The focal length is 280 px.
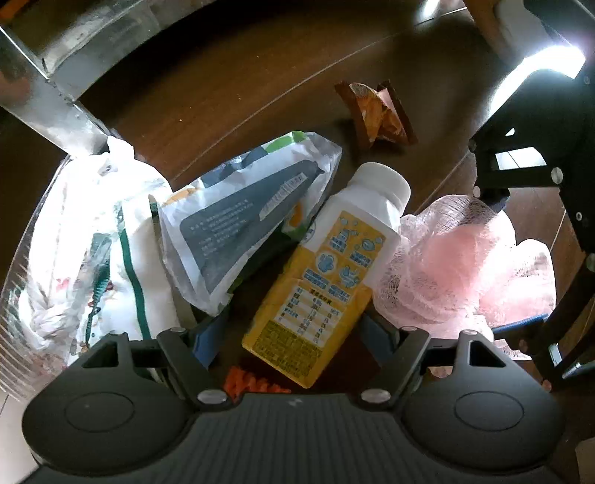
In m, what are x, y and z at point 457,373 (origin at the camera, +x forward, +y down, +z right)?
(0.063, 0.035, 0.046)

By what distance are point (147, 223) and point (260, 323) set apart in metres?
0.104

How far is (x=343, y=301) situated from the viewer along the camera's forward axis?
14.2cm

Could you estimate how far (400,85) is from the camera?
0.727 ft

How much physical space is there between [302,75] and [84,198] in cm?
20.6

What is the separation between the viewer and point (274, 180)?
0.512 feet

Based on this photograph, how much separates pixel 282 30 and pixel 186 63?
10.2cm

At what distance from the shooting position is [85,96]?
8.04 inches

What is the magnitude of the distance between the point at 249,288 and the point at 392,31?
0.315 metres

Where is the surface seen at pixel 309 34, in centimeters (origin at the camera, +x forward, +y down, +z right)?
(22.2, -22.1, 1.5)

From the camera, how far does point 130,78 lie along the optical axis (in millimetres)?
208

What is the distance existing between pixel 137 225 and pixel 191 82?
0.145m

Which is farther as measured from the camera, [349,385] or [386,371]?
[349,385]

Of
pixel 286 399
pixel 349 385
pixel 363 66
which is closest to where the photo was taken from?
pixel 286 399

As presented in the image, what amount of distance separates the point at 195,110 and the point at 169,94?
0.038 metres

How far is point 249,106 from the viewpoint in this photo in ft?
0.690

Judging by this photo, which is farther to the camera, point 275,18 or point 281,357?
point 275,18

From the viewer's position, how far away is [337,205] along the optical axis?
0.149m

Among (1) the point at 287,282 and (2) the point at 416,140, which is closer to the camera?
(1) the point at 287,282

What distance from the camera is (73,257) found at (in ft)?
0.458

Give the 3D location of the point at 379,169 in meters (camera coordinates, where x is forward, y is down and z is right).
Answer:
(0.159, -0.048, 0.051)

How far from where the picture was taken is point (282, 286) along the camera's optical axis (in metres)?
0.144

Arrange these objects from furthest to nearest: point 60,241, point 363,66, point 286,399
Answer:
point 363,66 > point 60,241 > point 286,399
